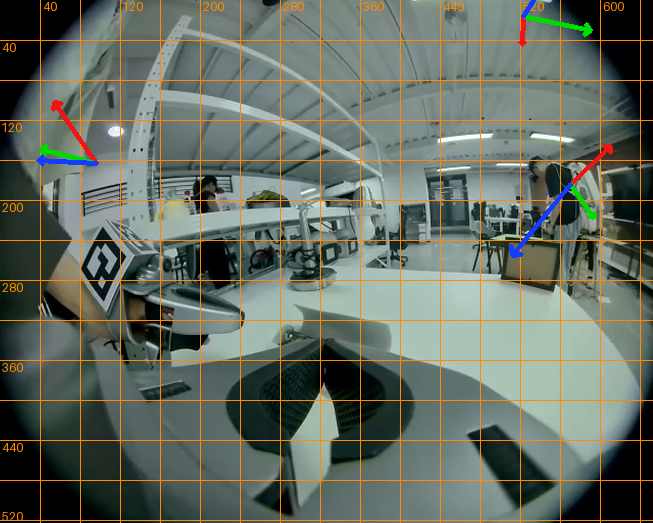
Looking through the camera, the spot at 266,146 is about 71.6 cm away.
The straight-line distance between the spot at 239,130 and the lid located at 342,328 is 84.8 cm.
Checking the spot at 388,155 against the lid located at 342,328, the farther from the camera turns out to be the spot at 388,155.
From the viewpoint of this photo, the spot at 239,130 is 50.9 cm away.
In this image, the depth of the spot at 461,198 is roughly 365.9 cm.
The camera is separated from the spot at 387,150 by 342.4 cm.
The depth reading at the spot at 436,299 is 28.5 cm.
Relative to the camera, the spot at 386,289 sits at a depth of 37.8 cm.
